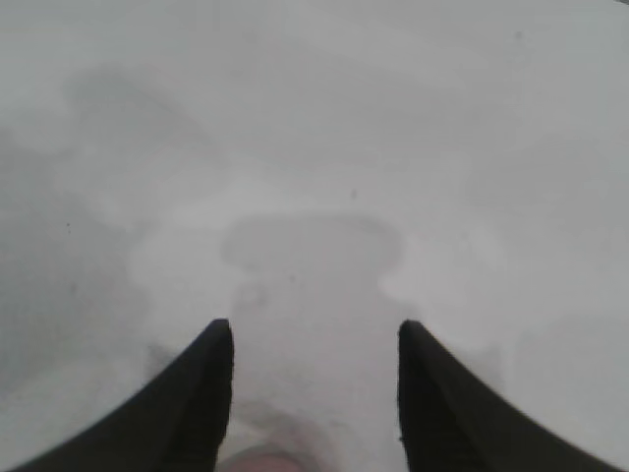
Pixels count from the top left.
what depth is the spot at pixel <191, 153> at
Answer: 255mm
what depth is the spot at pixel <494, 440> at
Answer: 74mm
what depth is the spot at pixel <209, 230> at
Answer: 249mm
what depth is the spot at pixel <253, 147> at
Answer: 255mm
what depth is the spot at pixel <314, 442> at
Answer: 236mm
what depth is the spot at pixel <120, 425> at
Answer: 77mm
